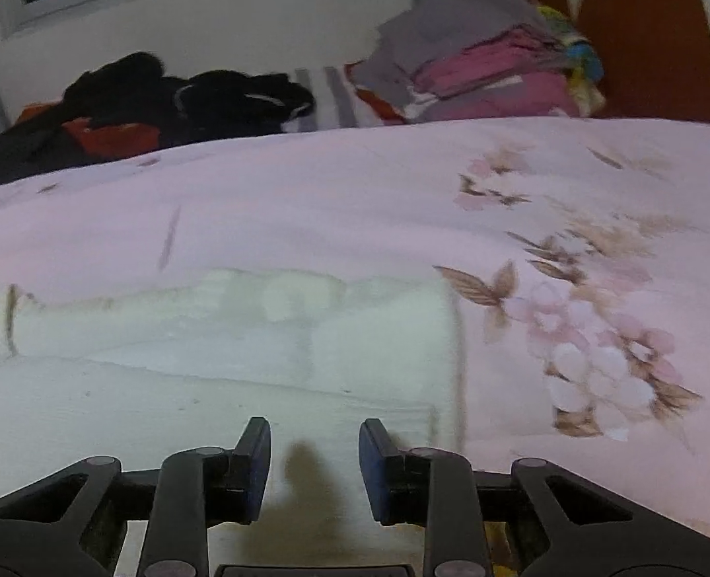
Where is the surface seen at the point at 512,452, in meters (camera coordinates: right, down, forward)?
(0.069, 0.070, 0.198)

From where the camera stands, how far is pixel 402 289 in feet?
0.879

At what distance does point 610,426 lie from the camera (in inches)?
7.95

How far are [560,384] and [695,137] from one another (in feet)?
1.462

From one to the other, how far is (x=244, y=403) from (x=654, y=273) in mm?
262

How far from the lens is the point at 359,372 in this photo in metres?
0.223

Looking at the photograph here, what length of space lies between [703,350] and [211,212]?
33.3 cm

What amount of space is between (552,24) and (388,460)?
55.49 inches

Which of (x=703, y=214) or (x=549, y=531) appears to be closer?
(x=549, y=531)

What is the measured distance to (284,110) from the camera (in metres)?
1.181

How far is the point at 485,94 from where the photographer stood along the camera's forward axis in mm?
1131

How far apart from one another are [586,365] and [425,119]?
1038 millimetres

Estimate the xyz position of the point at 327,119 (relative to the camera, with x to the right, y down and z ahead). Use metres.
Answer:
(-0.066, -0.441, 1.233)

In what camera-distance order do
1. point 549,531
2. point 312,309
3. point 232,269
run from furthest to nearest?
point 232,269
point 312,309
point 549,531

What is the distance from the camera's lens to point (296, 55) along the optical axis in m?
1.695

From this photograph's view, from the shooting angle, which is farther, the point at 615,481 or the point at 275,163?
the point at 275,163

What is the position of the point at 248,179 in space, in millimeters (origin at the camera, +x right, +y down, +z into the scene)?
(-83, -86, 375)

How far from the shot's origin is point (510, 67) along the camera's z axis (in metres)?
1.118

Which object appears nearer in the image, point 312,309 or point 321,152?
point 312,309

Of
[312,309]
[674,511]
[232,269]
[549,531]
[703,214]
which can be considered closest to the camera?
[549,531]

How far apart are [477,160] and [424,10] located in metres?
1.304

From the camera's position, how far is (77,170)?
0.439 m

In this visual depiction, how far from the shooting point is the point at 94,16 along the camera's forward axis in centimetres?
145.8
